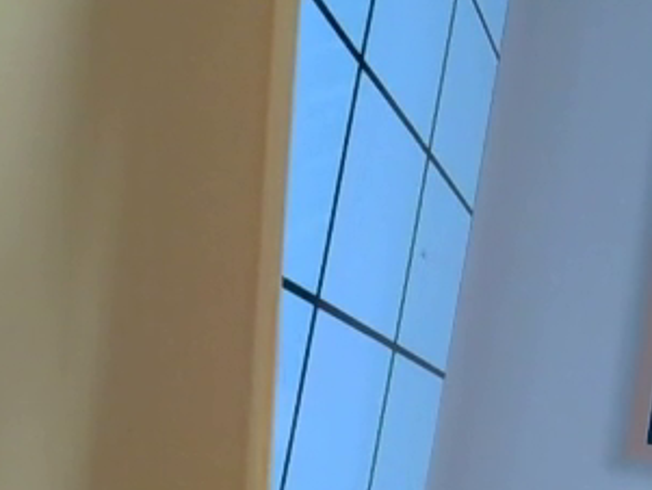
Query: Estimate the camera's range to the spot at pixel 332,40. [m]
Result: 0.33 meters
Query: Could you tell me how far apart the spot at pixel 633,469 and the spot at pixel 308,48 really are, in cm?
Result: 33 centimeters
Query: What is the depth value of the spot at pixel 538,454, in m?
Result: 0.52 meters
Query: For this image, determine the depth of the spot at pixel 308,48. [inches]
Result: 12 inches
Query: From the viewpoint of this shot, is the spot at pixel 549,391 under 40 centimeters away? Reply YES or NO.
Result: NO
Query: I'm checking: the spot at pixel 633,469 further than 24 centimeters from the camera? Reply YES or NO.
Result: YES
